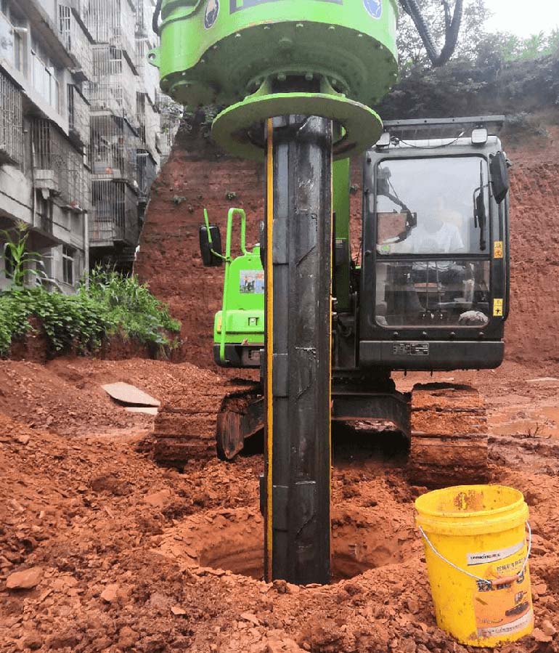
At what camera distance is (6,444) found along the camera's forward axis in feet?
17.0

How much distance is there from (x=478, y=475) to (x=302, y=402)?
2267 millimetres

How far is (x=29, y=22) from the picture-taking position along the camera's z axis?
16.3 metres

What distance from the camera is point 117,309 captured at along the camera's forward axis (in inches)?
562

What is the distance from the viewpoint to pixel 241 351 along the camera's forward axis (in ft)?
20.0

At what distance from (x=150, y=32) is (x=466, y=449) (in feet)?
103

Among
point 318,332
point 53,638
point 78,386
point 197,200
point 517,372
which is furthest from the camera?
point 197,200

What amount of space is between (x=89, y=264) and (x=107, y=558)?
20.9 meters

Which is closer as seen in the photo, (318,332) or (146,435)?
(318,332)

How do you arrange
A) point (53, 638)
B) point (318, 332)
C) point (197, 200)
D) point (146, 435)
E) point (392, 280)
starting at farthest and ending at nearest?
point (197, 200) > point (146, 435) > point (392, 280) > point (318, 332) > point (53, 638)

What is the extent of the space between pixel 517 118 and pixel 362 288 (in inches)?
629

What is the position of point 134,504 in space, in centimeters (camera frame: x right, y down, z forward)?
(-92, 114, 399)

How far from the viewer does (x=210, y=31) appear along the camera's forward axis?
272 centimetres

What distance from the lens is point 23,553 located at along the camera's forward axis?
3160mm

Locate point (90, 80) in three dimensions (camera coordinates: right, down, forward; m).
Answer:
(-6.60, -8.59, 21.80)

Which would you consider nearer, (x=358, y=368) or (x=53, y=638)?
(x=53, y=638)

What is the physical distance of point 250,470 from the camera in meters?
4.95

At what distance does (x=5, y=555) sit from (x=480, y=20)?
72.8 ft

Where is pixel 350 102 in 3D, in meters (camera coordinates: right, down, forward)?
(0.30, -0.96, 2.68)

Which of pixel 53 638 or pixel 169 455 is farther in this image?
pixel 169 455

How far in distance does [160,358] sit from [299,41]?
13.6m

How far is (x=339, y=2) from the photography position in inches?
99.2

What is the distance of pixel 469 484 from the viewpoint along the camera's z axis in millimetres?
4453
